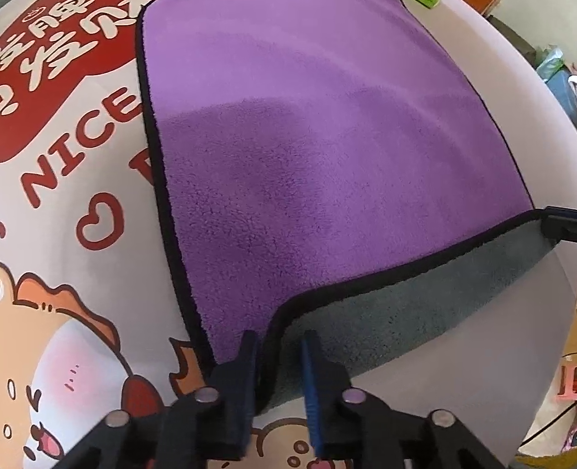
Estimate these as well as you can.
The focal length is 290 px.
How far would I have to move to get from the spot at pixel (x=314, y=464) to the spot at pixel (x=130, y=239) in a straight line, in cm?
Straight line: 15.0 centimeters.
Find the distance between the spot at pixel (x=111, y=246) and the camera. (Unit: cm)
Close to 12.8 centimeters.
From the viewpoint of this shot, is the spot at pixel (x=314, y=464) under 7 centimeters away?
no
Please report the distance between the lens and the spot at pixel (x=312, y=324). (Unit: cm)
The depth is 12.4 centimeters.
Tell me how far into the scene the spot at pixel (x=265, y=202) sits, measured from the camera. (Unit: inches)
5.7 inches, roughly.
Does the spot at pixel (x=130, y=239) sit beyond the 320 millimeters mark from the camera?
no
